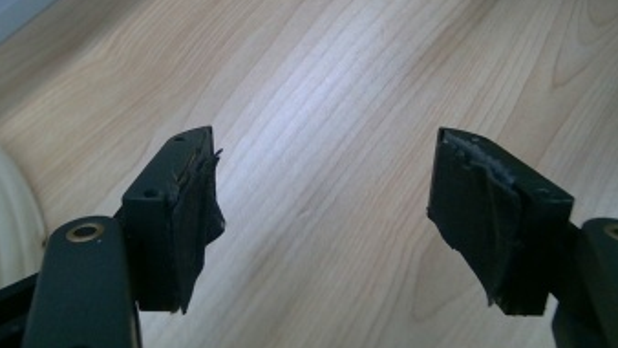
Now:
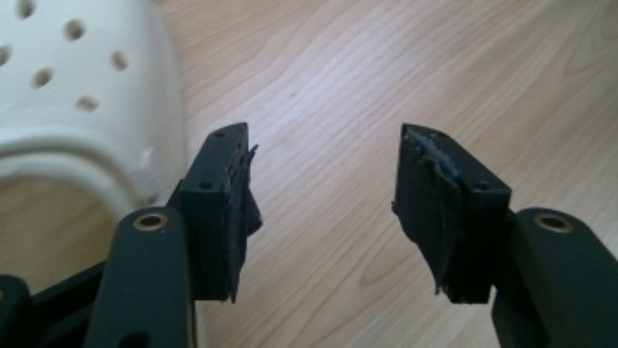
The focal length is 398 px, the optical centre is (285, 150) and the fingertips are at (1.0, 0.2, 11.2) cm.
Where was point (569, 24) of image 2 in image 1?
[545, 17]
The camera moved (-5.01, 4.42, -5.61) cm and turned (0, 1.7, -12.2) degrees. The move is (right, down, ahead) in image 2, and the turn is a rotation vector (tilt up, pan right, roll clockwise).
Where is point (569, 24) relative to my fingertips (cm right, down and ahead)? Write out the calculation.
Same point in image 1: (545, 17)
Lens distortion: small
Without the rotation = (545, 17) rotated by (0, -1.7, 12.2) degrees = (550, 75)
Parallax in y = 75 - 24 = 51 px
Pixels from centre = 75 - 150 = -75 px
Depth = (focal length × move down - pixels from centre × move ahead) / parallax = (398 × 4.42 - (-75) × (-5.61)) / 51 = (1759.16 - 420.75) / 51 = 1338.41 / 51 = 26.2 cm
Right of the camera ≈ 18.9 cm
Down from the camera ≈ -8.4 cm
From the fingertips = (right, down, depth) - fingertips = (18.9, -8.4, 26.2) - (1.0, 0.2, 11.2) = (17.9, -8.6, 15.0) cm
Would closing now pinch that exact spot? no
